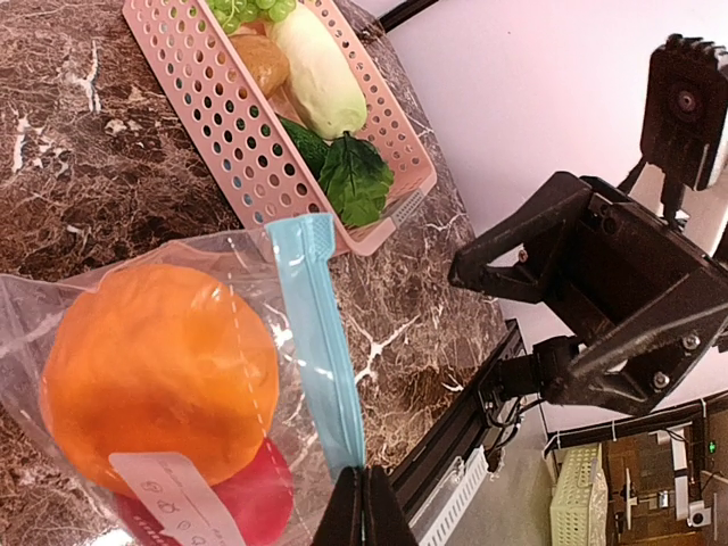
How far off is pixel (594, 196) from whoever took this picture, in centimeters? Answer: 15.4 centimeters
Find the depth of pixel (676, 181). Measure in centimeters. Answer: 11.5 centimeters
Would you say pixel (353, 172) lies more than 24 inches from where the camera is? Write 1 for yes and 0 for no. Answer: 0
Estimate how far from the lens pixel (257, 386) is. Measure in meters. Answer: 0.112 meters
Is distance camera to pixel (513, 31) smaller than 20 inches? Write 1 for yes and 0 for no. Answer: 0
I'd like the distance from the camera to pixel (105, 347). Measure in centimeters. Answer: 10.6 centimeters
